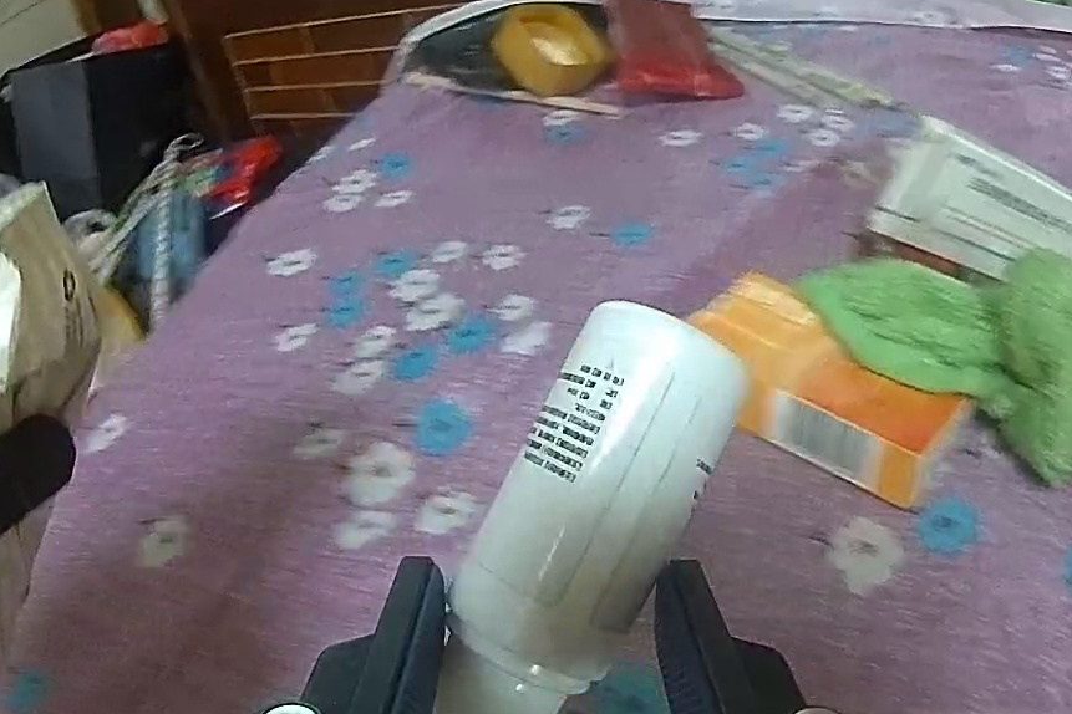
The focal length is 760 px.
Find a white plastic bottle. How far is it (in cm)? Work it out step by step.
Location: (620, 455)
Opposite edges: (471, 542), (633, 626)
Size in the image = √((633 − 471)² + (626 − 542)²) = 182 px
True size ≈ 2.8 cm
Distance from the camera = focal length × true size ÷ size in the image = 760 × 2.8 ÷ 182 = 11.7 cm
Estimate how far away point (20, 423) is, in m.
0.148
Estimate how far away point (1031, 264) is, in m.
0.206
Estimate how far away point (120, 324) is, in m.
0.815
